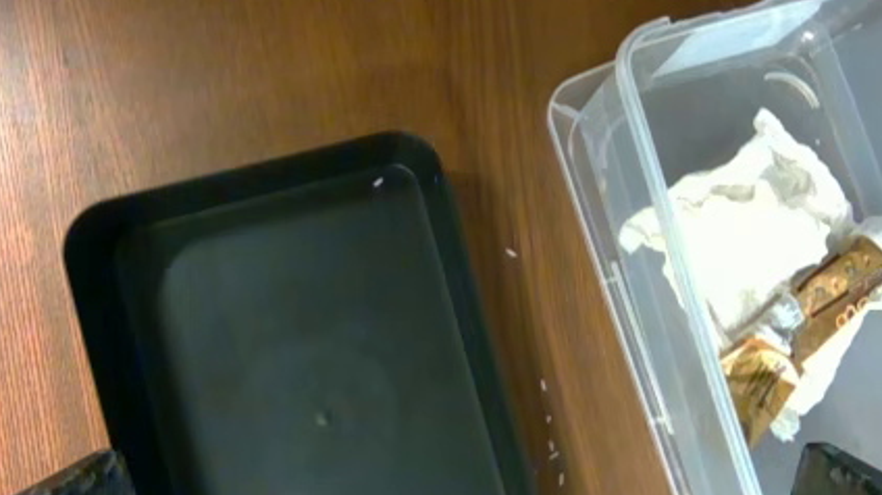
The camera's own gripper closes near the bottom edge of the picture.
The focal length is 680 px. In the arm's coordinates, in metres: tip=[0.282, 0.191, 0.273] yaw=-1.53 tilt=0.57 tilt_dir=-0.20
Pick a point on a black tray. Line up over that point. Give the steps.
Black tray: at (304, 398)
Where the gripper would land: (391, 354)
Error right in the picture ~ -0.046 m
Error up in the picture ~ -0.024 m
Picture right, in the arm's axes = (cos(yaw), sin(yaw)) = (cos(-1.53), sin(-1.53)) = (0.041, -0.999)
Picture up, in the arm's axes = (-sin(yaw), cos(yaw)) = (0.999, 0.041)
Move = error right * picture right + error up * picture up = -0.046 * (0.041, -0.999) + (-0.024) * (0.999, 0.041) = (-0.026, 0.045) m
New position = tip + move = (0.282, 0.191) + (-0.026, 0.045) = (0.256, 0.236) m
Distance to move = sqrt((-0.026)**2 + 0.045**2) = 0.052 m
Lined up to begin with (within 0.02 m)? 0.052 >= 0.02, so no
